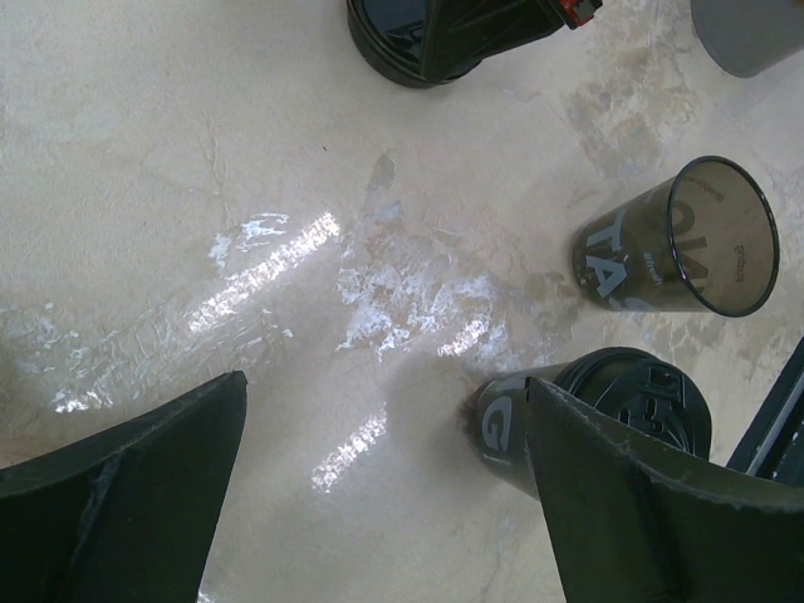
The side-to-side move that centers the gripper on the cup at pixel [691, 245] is 19cm to the right.
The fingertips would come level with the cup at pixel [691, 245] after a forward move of 16cm.
